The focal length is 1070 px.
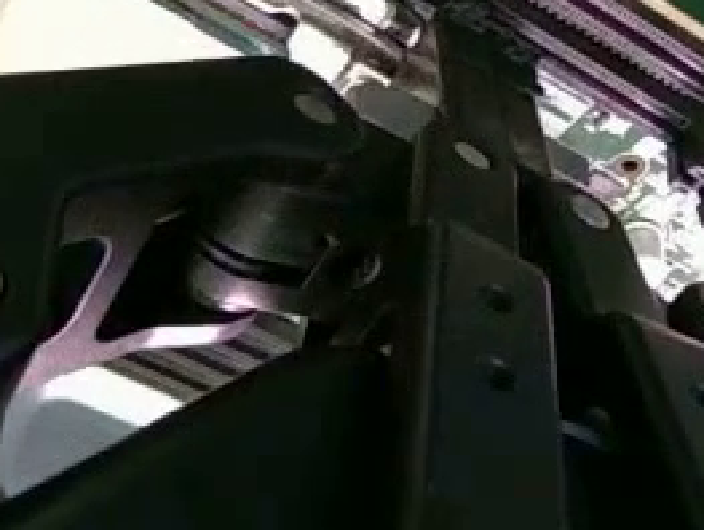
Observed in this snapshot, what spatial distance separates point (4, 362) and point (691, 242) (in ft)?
0.460

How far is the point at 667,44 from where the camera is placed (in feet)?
0.481

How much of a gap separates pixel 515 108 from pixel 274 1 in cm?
4.0

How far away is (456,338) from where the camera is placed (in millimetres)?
84

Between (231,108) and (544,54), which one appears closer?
(231,108)

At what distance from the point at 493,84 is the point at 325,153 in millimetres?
42

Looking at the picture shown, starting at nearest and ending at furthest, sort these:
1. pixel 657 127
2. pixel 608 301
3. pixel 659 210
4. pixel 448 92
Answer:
pixel 608 301 < pixel 448 92 < pixel 657 127 < pixel 659 210

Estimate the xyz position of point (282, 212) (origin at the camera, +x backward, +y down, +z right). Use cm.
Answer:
(-10.9, -0.5, -0.7)

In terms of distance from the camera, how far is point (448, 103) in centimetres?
13.2

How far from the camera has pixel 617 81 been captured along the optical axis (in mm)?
154

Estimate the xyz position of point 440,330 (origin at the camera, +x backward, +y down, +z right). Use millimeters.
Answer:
(-84, 5, 7)

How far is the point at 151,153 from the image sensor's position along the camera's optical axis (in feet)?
0.309

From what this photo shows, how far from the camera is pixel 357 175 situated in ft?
0.368

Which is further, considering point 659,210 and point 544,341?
point 659,210

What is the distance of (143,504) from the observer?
0.068 metres

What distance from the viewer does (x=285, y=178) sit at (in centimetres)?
10.6

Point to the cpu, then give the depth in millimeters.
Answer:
(105,6), 154 millimeters
